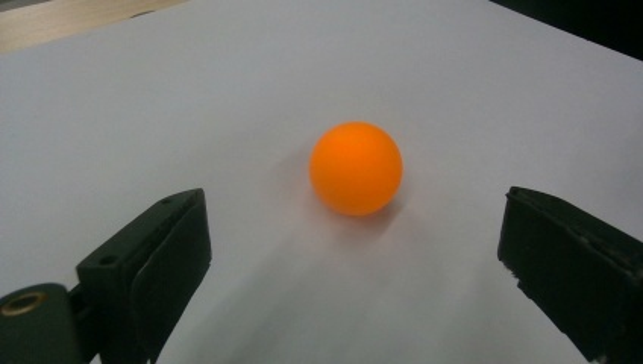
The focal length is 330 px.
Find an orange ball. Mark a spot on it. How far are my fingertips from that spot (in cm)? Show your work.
Where the fingertips would meet: pixel (349, 203), depth ≈ 11.4 cm
Orange ball: pixel (355, 158), depth ≈ 12.6 cm
Ahead = object depth - fingertip depth = 12.6 - 11.4 = 1.2 cm
Right of the fingertips ≈ 0.3 cm
Down from the fingertips ≈ -1.7 cm
Total distance = √(ahead² + right² + down²) = √(1.2² + 0.3² + (-1.7)²) = 2.1 cm
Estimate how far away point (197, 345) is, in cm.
11.4
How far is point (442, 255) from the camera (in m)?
0.145
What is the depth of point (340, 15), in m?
0.267
